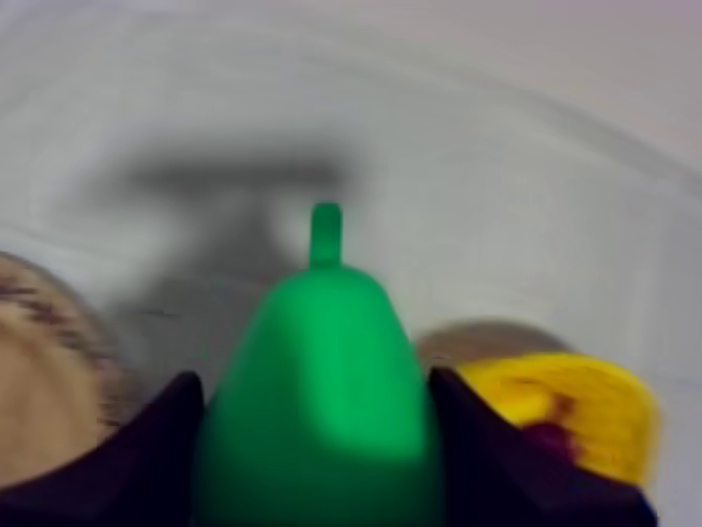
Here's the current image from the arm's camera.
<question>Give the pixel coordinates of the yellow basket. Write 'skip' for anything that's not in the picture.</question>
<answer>(600,401)</answer>
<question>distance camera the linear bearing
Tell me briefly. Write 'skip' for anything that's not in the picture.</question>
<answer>skip</answer>
